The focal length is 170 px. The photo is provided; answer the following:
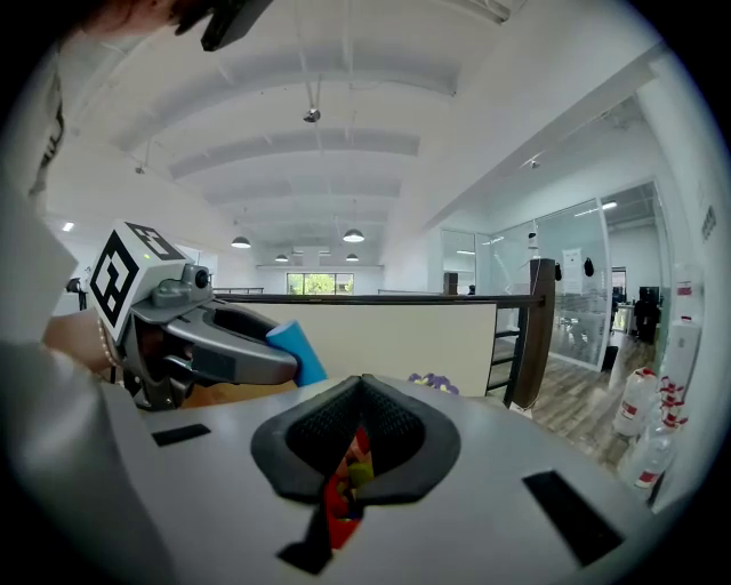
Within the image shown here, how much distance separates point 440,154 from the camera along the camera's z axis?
2.026 metres

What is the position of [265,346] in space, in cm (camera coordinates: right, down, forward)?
(-7.2, 4.2, 11.3)

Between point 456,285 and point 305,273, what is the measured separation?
4768 millimetres

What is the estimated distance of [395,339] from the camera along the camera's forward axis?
70.9 centimetres

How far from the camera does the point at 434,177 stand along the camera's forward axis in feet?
7.476

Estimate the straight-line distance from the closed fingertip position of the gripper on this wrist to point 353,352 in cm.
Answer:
62.0

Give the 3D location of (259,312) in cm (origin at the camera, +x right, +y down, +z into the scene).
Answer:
(-43.9, 9.8, 66.0)

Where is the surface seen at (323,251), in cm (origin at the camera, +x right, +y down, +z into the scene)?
(-138.2, -128.8, 577.9)

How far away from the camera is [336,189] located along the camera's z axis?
385.4 centimetres

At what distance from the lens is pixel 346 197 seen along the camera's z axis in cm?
412.3

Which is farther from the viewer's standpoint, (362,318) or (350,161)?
(350,161)

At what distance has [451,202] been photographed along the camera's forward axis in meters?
1.949

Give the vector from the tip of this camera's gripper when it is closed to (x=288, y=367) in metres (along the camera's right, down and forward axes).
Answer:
(-0.047, 0.003, 0.006)

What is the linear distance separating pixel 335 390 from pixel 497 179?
84.90 inches

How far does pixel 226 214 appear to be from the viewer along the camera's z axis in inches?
163.40

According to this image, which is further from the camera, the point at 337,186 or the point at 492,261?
the point at 337,186

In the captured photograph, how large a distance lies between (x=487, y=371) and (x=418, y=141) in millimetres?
3583

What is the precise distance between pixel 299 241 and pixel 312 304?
5984 mm

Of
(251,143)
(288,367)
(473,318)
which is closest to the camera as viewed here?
(288,367)

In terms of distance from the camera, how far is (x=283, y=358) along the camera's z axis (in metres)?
0.112

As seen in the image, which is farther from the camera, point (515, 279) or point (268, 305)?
point (515, 279)

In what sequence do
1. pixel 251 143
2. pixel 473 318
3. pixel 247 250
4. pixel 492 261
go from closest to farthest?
pixel 473 318
pixel 251 143
pixel 492 261
pixel 247 250

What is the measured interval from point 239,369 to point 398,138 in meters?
3.700

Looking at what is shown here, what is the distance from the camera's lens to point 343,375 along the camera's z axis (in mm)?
676

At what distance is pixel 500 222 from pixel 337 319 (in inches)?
157.03

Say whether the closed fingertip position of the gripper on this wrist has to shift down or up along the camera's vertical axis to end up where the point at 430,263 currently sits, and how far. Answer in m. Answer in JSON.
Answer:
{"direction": "up", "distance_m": 0.577}

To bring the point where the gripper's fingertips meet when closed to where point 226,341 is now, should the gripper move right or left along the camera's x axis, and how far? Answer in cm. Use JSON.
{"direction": "left", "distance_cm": 8.6}
